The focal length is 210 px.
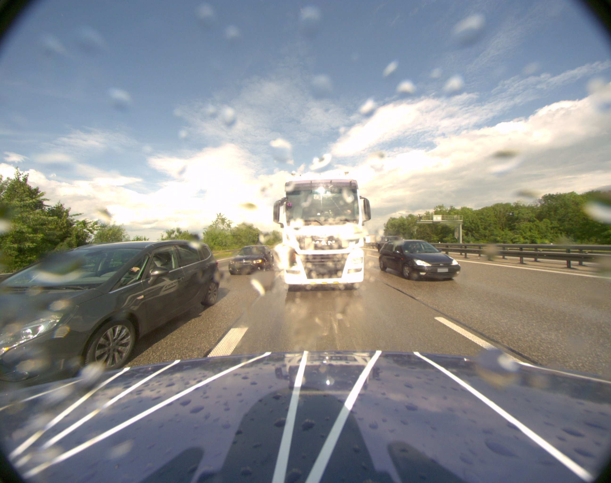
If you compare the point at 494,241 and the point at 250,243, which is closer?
the point at 250,243

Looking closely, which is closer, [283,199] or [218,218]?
[283,199]

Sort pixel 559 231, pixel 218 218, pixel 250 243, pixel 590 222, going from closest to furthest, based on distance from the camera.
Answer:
pixel 590 222 → pixel 218 218 → pixel 250 243 → pixel 559 231

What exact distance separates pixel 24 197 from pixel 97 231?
7122mm

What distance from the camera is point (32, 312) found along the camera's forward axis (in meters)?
2.29

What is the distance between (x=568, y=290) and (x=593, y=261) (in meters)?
4.34

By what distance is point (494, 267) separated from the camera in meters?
10.8

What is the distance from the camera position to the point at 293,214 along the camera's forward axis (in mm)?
7461

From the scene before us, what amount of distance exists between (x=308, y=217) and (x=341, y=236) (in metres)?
2.51

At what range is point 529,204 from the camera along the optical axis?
78.3 m

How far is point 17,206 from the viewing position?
10843 mm

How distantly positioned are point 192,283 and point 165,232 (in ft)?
82.3

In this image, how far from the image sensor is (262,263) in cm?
1060

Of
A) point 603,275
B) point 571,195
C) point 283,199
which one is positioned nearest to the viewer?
point 283,199

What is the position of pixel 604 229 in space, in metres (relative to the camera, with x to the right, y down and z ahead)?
(44.02, -2.13, 31.65)

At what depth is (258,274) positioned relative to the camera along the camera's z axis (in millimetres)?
10466

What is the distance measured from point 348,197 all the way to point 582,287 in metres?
7.47

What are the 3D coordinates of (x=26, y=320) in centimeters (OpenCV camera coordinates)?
(-283, 77, 217)

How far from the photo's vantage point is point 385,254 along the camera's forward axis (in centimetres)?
991

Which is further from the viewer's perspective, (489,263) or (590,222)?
(590,222)

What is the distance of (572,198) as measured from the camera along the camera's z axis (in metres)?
72.7

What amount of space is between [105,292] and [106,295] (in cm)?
33

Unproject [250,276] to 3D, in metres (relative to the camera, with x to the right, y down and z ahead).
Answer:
(-2.80, 1.62, 10.72)
